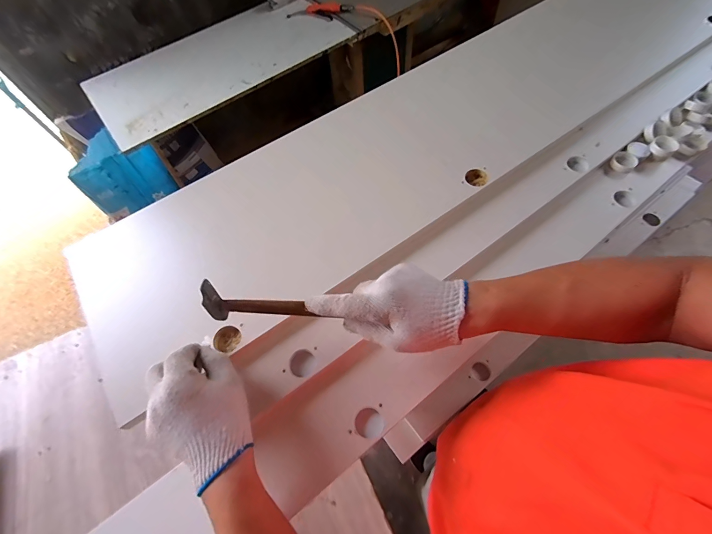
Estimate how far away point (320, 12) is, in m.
1.388
